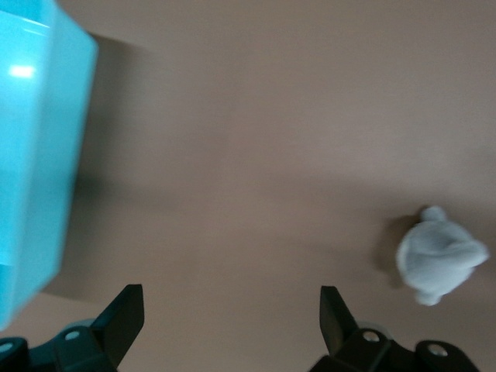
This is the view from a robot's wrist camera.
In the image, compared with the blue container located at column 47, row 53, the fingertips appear lower.
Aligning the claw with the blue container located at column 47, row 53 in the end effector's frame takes 16 cm left and 17 cm up.
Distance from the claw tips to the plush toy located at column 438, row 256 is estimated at 32 cm.
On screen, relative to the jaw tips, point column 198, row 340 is lower.
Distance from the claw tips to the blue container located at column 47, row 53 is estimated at 26 cm.
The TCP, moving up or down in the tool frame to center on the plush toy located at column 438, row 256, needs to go 4 cm down.
